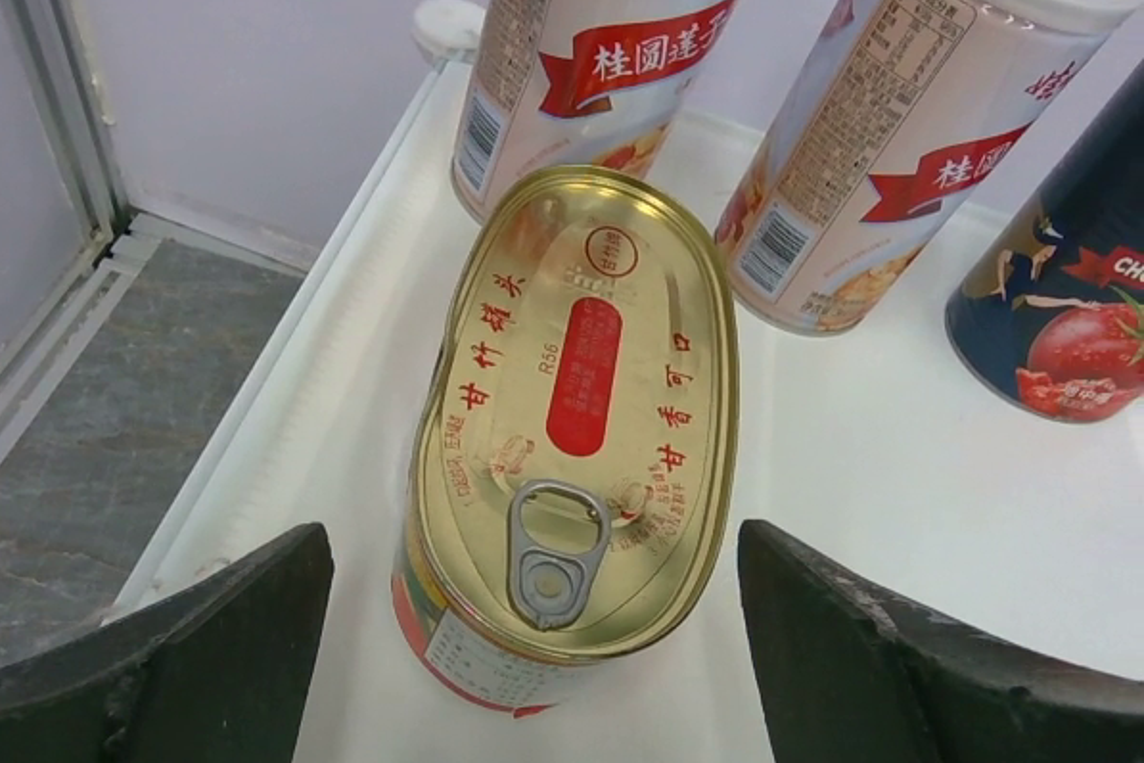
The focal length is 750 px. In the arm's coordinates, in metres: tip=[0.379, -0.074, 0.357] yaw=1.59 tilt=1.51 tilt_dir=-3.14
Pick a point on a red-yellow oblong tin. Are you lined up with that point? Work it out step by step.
Red-yellow oblong tin: pixel (570, 415)
Going straight down, the gripper lands at: (530, 538)
Gap right in the image: about 0.010 m
Gap up in the image: about 0.033 m
Image right, in the arm's axes = (cos(yaw), sin(yaw)) = (cos(1.59), sin(1.59)) = (-0.019, 1.000)
Image up, in the arm's axes = (-sin(yaw), cos(yaw)) = (-1.000, -0.019)
Move = gap right * image right + gap up * image up = 0.010 * (-0.019, 1.000) + 0.033 * (-1.000, -0.019) = (-0.033, 0.009) m
Target = tip + move = (0.379, -0.074) + (-0.033, 0.009) = (0.346, -0.065) m
Distance to move = sqrt((-0.033)^2 + 0.009^2) = 0.034 m
Lined up (within 0.02 m)? 0.034 >= 0.02, so no
